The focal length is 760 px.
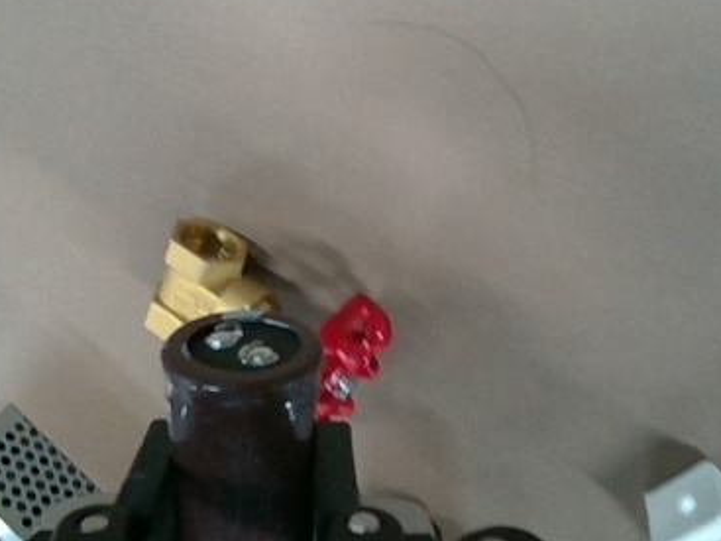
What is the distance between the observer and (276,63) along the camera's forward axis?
0.22 metres

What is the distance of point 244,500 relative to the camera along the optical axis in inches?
5.45

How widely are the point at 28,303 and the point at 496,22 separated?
0.19m

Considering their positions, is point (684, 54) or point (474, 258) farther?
point (474, 258)

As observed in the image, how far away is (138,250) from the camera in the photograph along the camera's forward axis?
25.6 centimetres

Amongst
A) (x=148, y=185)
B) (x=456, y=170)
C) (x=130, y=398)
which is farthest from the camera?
(x=130, y=398)

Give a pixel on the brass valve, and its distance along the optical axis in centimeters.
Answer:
[201, 282], 22.6 centimeters

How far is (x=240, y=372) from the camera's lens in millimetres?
133

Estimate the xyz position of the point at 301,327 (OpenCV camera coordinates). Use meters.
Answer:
(-0.012, 0.011, 0.148)

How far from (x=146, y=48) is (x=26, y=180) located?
68 mm

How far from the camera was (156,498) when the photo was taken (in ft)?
0.43

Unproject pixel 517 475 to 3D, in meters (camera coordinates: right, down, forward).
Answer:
(0.051, 0.067, 0.263)

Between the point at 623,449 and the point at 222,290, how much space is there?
13.5cm

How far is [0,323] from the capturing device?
11.07 inches

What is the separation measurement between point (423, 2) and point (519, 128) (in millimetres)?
44

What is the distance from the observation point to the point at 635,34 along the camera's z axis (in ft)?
0.66

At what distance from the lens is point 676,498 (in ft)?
0.80

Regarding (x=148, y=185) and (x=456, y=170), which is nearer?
(x=456, y=170)
